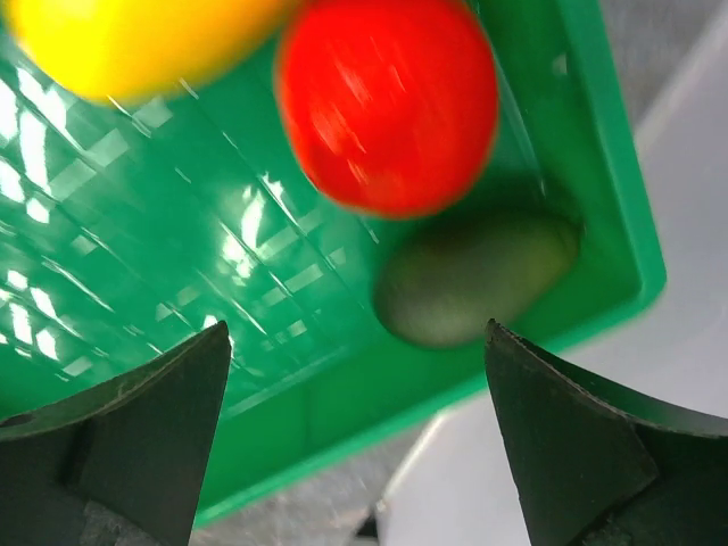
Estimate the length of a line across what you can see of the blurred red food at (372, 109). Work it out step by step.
True size ~ 7.1 cm
Edge pixels: (280, 109), (497, 109)
Size in pixels = 497 - 280 = 217 px
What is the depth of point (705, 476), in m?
0.05
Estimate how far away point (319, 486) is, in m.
0.34
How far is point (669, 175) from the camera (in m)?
0.23
